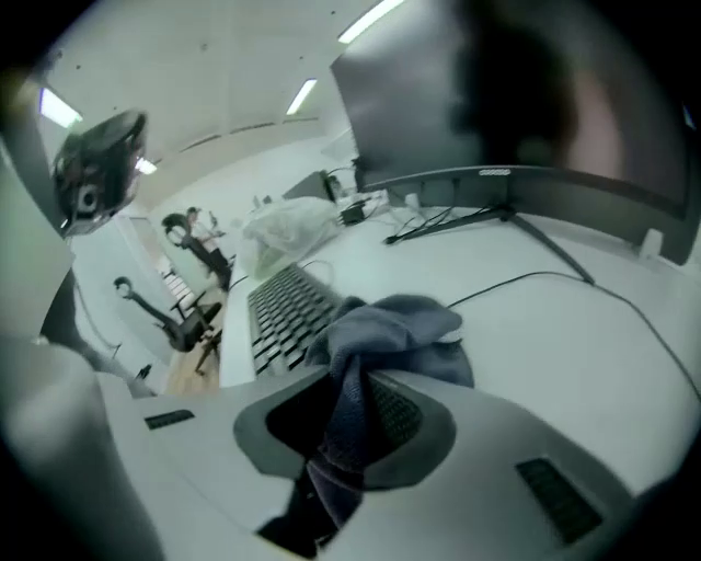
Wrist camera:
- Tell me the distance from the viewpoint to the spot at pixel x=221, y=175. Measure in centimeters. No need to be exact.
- 304 centimeters
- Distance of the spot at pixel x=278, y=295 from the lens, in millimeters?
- 274 millimeters
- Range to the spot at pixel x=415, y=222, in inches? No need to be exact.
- 15 inches
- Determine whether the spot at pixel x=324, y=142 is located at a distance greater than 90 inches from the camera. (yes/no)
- yes
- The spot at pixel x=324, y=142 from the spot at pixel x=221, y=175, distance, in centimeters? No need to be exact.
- 304 centimeters
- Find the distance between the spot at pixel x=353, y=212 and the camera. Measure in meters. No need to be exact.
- 0.56 meters
